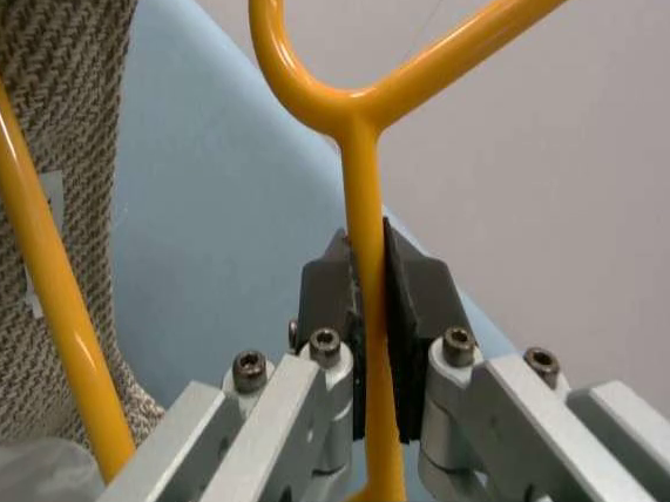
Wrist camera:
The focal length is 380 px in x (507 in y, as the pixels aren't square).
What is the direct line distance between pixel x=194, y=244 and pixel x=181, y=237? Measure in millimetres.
23mm.
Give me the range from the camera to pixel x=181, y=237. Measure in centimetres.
56.3cm.
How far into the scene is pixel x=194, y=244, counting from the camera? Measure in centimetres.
55.8cm.
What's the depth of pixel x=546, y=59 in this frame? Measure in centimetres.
57.2cm.
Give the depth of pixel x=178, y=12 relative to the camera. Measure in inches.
22.8in.
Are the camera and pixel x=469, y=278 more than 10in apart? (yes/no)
Yes.
